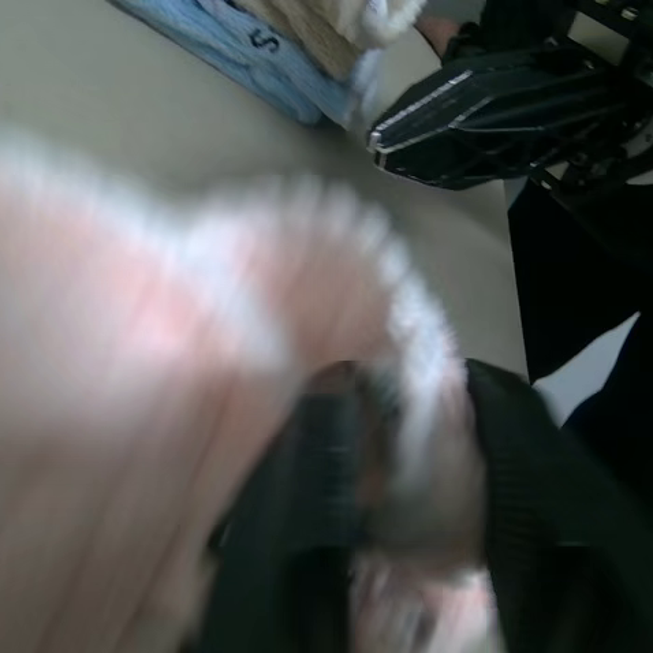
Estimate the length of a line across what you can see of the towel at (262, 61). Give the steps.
Actual size ≈ 12.1 cm
Edges: (145, 22), (372, 98)
Size in pixels = √((372 - 145)² + (98 - 22)²) = 239 px
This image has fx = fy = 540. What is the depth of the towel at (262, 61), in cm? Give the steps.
Distance = focal length · actual size / size in pixels = 540 · 12.1 / 239 = 27.3 cm
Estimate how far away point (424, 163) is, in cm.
12.8
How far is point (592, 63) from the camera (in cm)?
14.7
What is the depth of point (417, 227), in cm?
28.9
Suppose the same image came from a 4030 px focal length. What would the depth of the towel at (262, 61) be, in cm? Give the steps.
Distance = focal length · actual size / size in pixels = 4030 · 12.1 / 239 = 204.0 cm
